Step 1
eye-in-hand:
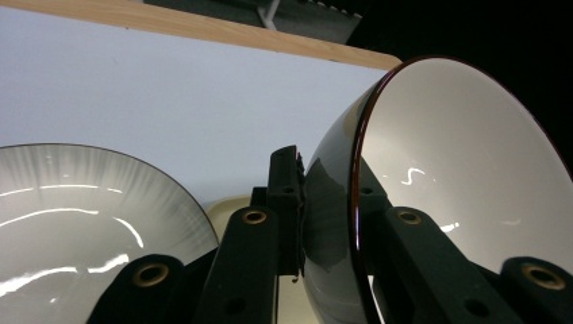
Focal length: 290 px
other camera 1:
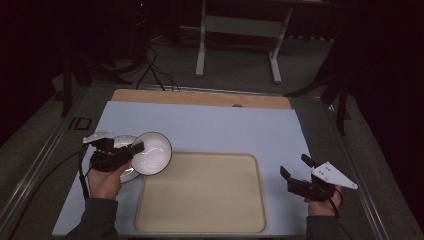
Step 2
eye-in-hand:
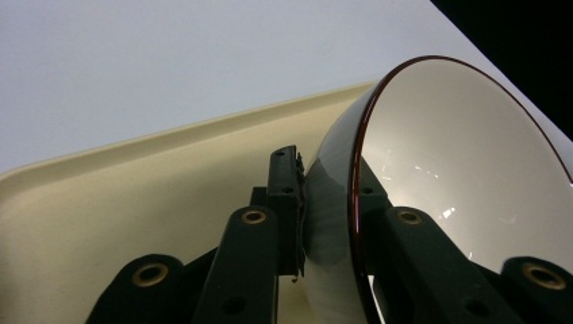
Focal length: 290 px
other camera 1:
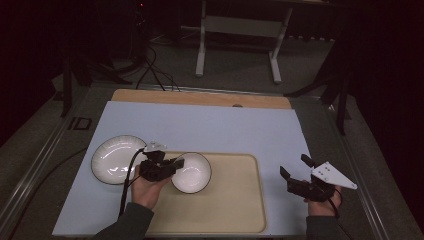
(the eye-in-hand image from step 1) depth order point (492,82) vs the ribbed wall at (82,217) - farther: ribbed wall at (82,217)
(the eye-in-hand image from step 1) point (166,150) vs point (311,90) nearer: point (166,150)
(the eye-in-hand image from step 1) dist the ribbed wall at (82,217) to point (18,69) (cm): 15.4
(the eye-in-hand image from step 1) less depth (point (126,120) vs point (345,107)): point (126,120)
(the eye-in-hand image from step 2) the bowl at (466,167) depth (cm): 17.3
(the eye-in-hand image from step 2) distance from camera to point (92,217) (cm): 15.1
